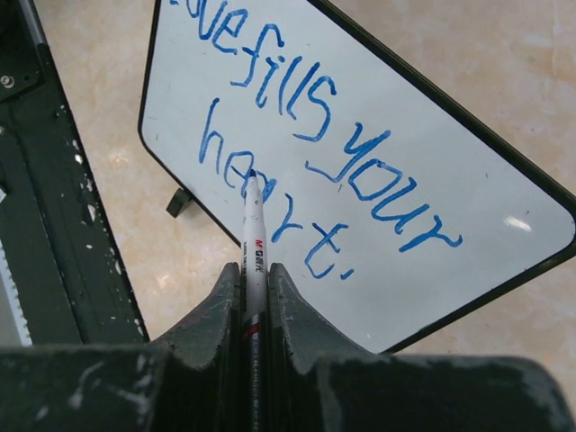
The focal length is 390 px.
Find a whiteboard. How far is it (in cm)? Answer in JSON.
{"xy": [419, 220], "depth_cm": 22.7}
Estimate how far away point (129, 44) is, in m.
0.421
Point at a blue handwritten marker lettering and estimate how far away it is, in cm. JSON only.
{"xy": [226, 26], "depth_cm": 25.2}
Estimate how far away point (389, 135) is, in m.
0.216
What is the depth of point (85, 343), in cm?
39.2
